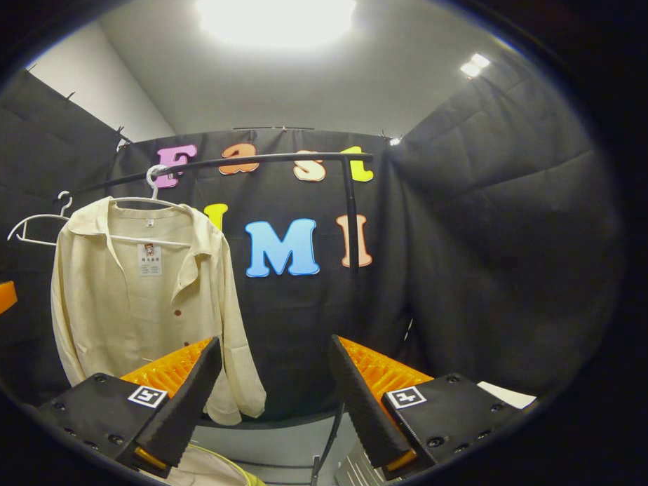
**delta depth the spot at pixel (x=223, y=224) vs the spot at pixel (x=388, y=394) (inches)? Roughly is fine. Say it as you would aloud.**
thirty-seven inches

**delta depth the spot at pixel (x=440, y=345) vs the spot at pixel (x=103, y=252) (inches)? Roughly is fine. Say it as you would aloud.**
nineteen inches

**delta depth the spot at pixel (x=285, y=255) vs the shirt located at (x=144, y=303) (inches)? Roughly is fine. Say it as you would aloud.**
twenty-eight inches

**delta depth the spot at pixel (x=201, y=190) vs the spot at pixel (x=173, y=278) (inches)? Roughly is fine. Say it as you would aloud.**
twenty-five inches

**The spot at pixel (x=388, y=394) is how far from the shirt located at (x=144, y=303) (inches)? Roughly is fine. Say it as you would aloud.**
nineteen inches

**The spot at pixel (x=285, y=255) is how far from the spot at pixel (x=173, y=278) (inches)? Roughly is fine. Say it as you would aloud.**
twenty-six inches

